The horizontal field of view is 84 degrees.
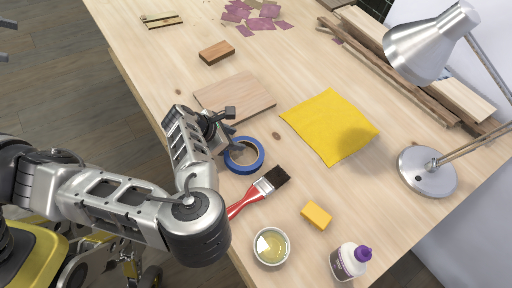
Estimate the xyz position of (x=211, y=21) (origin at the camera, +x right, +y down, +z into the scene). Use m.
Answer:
(-0.174, -0.480, 1.111)

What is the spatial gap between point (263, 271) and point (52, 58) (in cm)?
240.6

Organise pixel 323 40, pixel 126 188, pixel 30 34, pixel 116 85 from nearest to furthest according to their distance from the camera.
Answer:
1. pixel 126 188
2. pixel 323 40
3. pixel 116 85
4. pixel 30 34

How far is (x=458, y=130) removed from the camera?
0.91 meters

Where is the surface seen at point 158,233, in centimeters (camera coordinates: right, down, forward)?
(-12.4, 11.4, 36.2)

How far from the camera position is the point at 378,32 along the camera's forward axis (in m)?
1.05

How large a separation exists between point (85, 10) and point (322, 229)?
9.386ft

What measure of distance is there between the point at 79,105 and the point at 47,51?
66.2cm

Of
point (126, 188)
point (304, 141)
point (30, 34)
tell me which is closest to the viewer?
point (126, 188)

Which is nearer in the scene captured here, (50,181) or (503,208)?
(50,181)

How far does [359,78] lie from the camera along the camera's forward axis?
3.301 ft

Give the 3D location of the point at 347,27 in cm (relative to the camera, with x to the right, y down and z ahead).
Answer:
(35.5, -45.2, 109.9)

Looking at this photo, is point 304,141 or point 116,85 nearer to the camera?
point 304,141

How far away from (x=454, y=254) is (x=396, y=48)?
1.30 metres

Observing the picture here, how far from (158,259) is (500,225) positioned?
1538 millimetres

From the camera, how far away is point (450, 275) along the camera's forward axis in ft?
4.75

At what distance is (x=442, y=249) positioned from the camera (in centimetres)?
141.6

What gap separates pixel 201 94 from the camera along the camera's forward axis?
2.903 feet

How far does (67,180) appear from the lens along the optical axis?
16.79 inches

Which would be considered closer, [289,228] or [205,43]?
[289,228]

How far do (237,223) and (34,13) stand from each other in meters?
2.88

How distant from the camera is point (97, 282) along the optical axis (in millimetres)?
1400

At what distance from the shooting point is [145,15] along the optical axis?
1081mm
